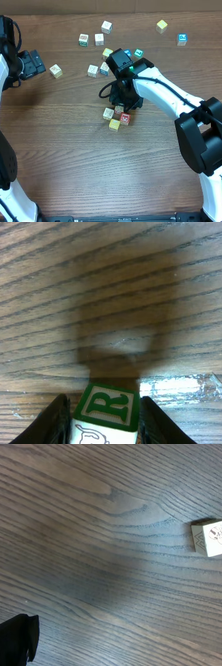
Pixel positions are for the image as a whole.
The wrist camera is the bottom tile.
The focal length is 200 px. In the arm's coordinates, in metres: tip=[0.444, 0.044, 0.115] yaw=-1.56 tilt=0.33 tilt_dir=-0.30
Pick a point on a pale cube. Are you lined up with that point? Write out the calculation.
Pale cube: at (214, 537)
Spot straight below the gripper: (117, 571)
Gap right in the image ~ 0.090 m
Gap up in the image ~ 0.038 m
Image right, in the arm's axes = (cos(yaw), sin(yaw)) = (cos(-1.56), sin(-1.56)) = (0.011, -1.000)
Image up, in the arm's axes = (-sin(yaw), cos(yaw)) = (1.000, 0.011)
Move = gap right * image right + gap up * image up = 0.090 * (0.011, -1.000) + 0.038 * (1.000, 0.011) = (0.039, -0.090) m
Goal = tip + move = (0.444, 0.044) + (0.039, -0.090) = (0.483, -0.046) m
Distance to move = sqrt(0.039**2 + (-0.090)**2) = 0.098 m
Lined up (within 0.02 m)? 0.098 >= 0.02, so no
